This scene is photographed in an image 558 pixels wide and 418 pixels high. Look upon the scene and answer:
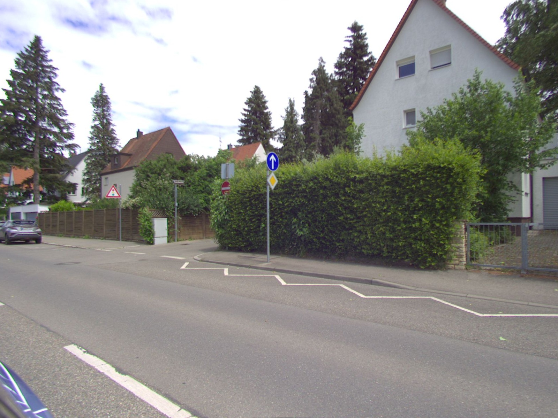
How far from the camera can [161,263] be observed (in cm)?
1245

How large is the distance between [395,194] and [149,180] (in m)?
15.7

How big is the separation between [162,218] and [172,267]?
8769mm

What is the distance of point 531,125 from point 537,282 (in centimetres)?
629

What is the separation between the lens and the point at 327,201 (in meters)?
10.8

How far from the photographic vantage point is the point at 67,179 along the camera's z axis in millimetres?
53836

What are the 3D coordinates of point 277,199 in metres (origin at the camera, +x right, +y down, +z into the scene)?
(-0.05, -0.34, 12.27)

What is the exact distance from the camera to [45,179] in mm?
48433

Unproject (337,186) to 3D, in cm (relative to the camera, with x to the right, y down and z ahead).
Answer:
(181, -68, 1062)

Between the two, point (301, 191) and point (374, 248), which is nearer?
point (374, 248)

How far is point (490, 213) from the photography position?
39.7 ft

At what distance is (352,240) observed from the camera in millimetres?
10368

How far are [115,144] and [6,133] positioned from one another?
13.6 metres

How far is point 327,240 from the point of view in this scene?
11.0 meters

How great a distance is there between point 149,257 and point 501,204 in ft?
44.4

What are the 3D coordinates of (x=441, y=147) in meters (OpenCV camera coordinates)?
(4.99, -1.84, 10.56)

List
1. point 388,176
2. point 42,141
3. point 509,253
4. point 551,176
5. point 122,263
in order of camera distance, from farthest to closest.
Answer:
point 42,141, point 551,176, point 122,263, point 509,253, point 388,176

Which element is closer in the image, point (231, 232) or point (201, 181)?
point (231, 232)

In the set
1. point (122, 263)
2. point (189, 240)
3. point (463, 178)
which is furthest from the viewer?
point (189, 240)

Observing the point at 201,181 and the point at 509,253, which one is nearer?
the point at 509,253

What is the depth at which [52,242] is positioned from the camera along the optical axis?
82.5ft

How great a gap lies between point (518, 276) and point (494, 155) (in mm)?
5326

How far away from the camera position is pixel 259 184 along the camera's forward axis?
1296 cm
